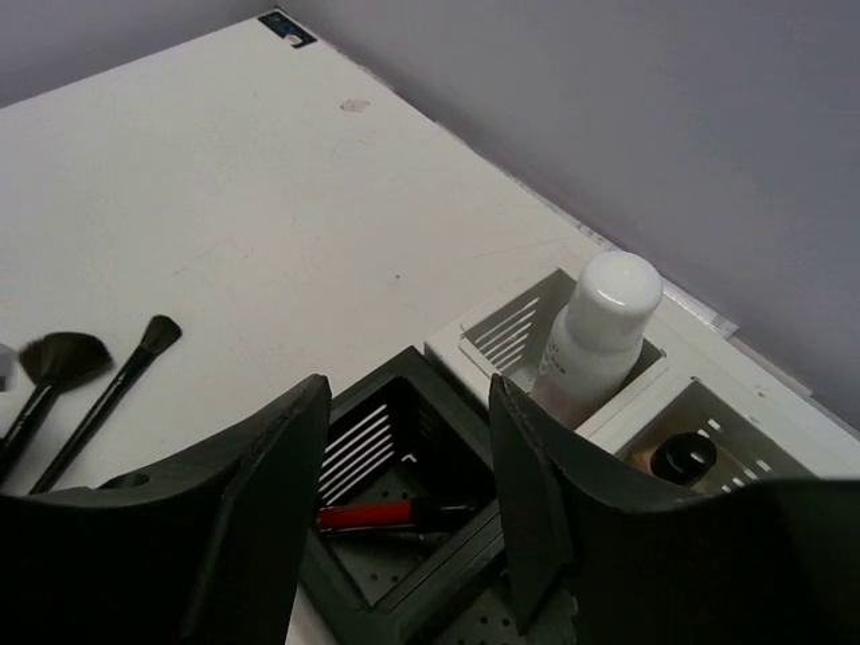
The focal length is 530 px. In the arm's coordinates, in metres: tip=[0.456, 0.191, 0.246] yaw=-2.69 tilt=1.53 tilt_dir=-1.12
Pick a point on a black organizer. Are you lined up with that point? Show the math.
Black organizer: at (407, 440)
Going straight down, the gripper lands at: (416, 563)
Gap right in the image ≈ -0.007 m
Gap up in the image ≈ 0.063 m
Image right, in the arm's axes = (cos(yaw), sin(yaw)) = (cos(-2.69), sin(-2.69)) = (-0.900, -0.436)
Image up, in the arm's axes = (-sin(yaw), cos(yaw)) = (0.436, -0.900)
Move = gap right × image right + gap up × image up = -0.007 × (-0.900, -0.436) + 0.063 × (0.436, -0.900) = (0.034, -0.054) m
Target = tip + move = (0.456, 0.191) + (0.034, -0.054) = (0.490, 0.137) m
Distance to move = √(0.034² + (-0.054)²) = 0.064 m
Lined up (within 0.02 m)? 0.064 ≥ 0.02, so no
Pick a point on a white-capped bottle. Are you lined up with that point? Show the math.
White-capped bottle: at (593, 350)
Going straight down, the gripper lands at: (416, 563)
Gap right in the image ≈ 0.081 m
Gap up in the image ≈ 0.063 m
Image right, in the arm's axes = (cos(yaw), sin(yaw)) = (cos(-2.69), sin(-2.69)) = (-0.900, -0.436)
Image up, in the arm's axes = (-sin(yaw), cos(yaw)) = (0.436, -0.900)
Move = gap right × image right + gap up × image up = 0.081 × (-0.900, -0.436) + 0.063 × (0.436, -0.900) = (-0.045, -0.092) m
Target = tip + move = (0.456, 0.191) + (-0.045, -0.092) = (0.411, 0.099) m
Distance to move = √((-0.045)² + (-0.092)²) = 0.102 m
Lined up (within 0.02 m)? 0.102 ≥ 0.02, so no
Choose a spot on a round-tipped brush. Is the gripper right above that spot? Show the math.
Round-tipped brush: at (163, 332)
Going straight down, the gripper lands at: (416, 563)
Gap right in the image ≈ -0.209 m
Gap up in the image ≈ 0.174 m
Image right, in the arm's axes = (cos(yaw), sin(yaw)) = (cos(-2.69), sin(-2.69)) = (-0.900, -0.436)
Image up, in the arm's axes = (-sin(yaw), cos(yaw)) = (0.436, -0.900)
Move = gap right × image right + gap up × image up = -0.209 × (-0.900, -0.436) + 0.174 × (0.436, -0.900) = (0.264, -0.065) m
Target = tip + move = (0.456, 0.191) + (0.264, -0.065) = (0.720, 0.126) m
Distance to move = √(0.264² + (-0.065)²) = 0.272 m
Lined up (within 0.02 m)? 0.272 ≥ 0.02, so no
